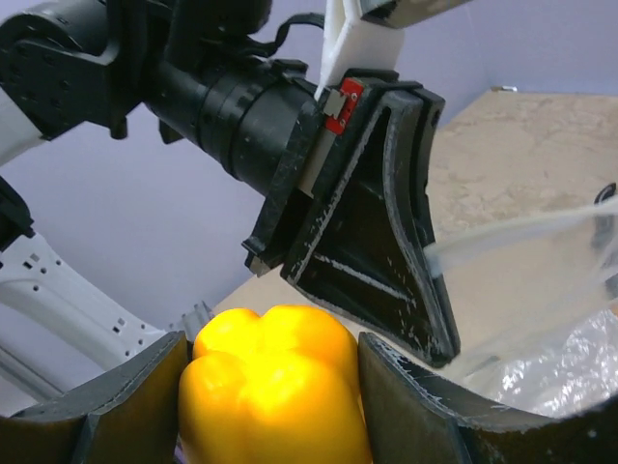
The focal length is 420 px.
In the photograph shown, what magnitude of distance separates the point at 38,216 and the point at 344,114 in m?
0.64

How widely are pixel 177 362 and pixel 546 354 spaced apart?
414 mm

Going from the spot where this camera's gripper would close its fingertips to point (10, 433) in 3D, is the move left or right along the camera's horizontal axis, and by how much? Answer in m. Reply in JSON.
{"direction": "left", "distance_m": 0.020}

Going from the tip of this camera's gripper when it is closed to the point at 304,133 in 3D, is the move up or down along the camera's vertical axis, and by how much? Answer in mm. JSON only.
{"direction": "up", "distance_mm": 76}

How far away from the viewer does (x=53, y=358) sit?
0.69 meters

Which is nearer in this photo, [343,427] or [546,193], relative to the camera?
[343,427]

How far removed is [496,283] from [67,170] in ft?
2.06

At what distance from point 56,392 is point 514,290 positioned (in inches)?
29.20

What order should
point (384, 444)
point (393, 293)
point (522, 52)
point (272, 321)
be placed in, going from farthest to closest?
1. point (522, 52)
2. point (393, 293)
3. point (272, 321)
4. point (384, 444)

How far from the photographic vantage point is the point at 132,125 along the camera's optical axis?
64.4 cm

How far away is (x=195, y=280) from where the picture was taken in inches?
30.45

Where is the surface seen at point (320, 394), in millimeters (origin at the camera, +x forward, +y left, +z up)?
(114, -3, -44)

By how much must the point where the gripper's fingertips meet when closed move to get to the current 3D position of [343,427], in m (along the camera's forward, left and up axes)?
(-0.031, -0.022, -0.015)

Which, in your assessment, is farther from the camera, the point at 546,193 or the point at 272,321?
the point at 546,193

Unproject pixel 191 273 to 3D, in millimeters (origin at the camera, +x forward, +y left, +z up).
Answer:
(765, 219, -76)

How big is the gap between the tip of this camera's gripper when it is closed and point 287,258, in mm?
59

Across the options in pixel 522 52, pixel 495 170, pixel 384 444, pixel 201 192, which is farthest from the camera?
pixel 522 52

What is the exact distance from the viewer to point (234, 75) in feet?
0.65

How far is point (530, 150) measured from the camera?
66.9cm

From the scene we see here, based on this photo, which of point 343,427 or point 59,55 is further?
point 59,55

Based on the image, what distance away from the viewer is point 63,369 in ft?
2.29

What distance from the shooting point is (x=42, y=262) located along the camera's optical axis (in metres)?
0.39

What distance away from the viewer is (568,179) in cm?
58.2

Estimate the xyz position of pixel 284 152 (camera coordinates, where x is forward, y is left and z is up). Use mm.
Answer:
(172, 10, 32)

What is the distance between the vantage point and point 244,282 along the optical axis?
78.4cm

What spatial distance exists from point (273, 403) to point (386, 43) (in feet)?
0.46

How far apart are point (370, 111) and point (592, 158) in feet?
1.86
